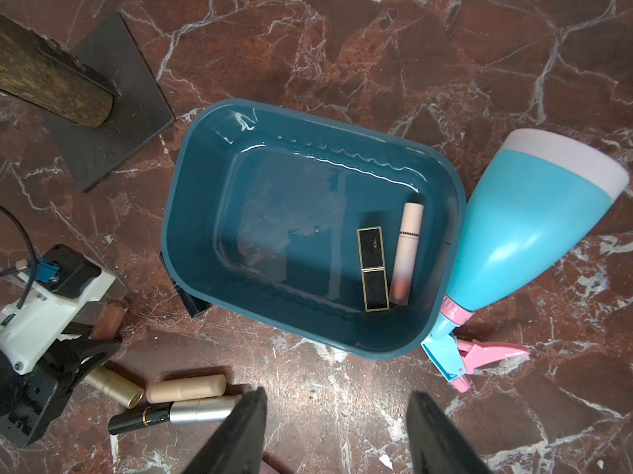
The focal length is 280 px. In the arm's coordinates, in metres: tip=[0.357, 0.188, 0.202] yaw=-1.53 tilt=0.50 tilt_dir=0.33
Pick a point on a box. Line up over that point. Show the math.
Box: pixel (172, 212)
Where the gripper would land: (363, 306)
Error right in the image ≈ -0.168 m
Error up in the image ≈ 0.080 m
Image right, in the arm's axes = (cos(yaw), sin(yaw)) = (cos(-1.53), sin(-1.53)) = (0.041, -0.999)
Image up, in the arm's axes = (-sin(yaw), cos(yaw)) = (0.999, 0.041)
Move = error right · image right + error up · image up = -0.168 · (0.041, -0.999) + 0.080 · (0.999, 0.041) = (0.073, 0.171) m
Goal = tip + move = (0.357, 0.188) + (0.073, 0.171) = (0.430, 0.359) m
Length of the move = √(0.073² + 0.171²) = 0.186 m
Lined up to begin with (within 0.02 m)? 0.186 ≥ 0.02, so no
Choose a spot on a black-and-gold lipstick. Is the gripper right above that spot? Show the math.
Black-and-gold lipstick: pixel (372, 269)
Where the gripper would land: (363, 306)
Error right in the image ≈ 0.008 m
Error up in the image ≈ 0.033 m
Image right, in the arm's axes = (cos(yaw), sin(yaw)) = (cos(-1.53), sin(-1.53)) = (0.041, -0.999)
Image up, in the arm's axes = (-sin(yaw), cos(yaw)) = (0.999, 0.041)
Move = error right · image right + error up · image up = 0.008 · (0.041, -0.999) + 0.033 · (0.999, 0.041) = (0.033, -0.007) m
Goal = tip + move = (0.357, 0.188) + (0.033, -0.007) = (0.390, 0.181) m
Length of the move = √(0.033² + (-0.007)²) = 0.034 m
Lined up (within 0.02 m)? 0.034 ≥ 0.02, so no
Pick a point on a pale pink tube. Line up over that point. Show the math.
Pale pink tube: pixel (406, 250)
Where the gripper would land: (363, 306)
Error right in the image ≈ 0.039 m
Error up in the image ≈ 0.049 m
Image right, in the arm's axes = (cos(yaw), sin(yaw)) = (cos(-1.53), sin(-1.53)) = (0.041, -0.999)
Image up, in the arm's axes = (-sin(yaw), cos(yaw)) = (0.999, 0.041)
Move = error right · image right + error up · image up = 0.039 · (0.041, -0.999) + 0.049 · (0.999, 0.041) = (0.051, -0.037) m
Goal = tip + move = (0.357, 0.188) + (0.051, -0.037) = (0.408, 0.151) m
Length of the move = √(0.051² + (-0.037)²) = 0.063 m
Lined up to begin with (within 0.02 m)? 0.063 ≥ 0.02, so no
